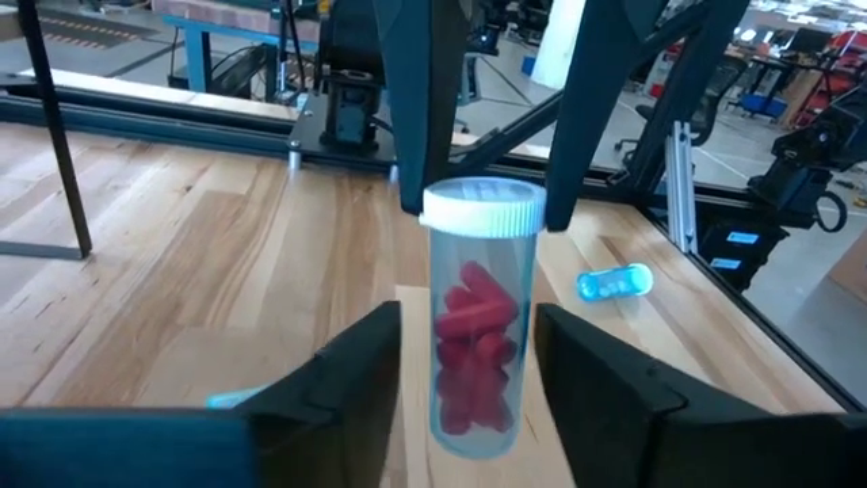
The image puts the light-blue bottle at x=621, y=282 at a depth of 14.3 in.
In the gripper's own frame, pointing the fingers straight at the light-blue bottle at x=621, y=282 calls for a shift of 5.6 in to the right and 3.8 in down.
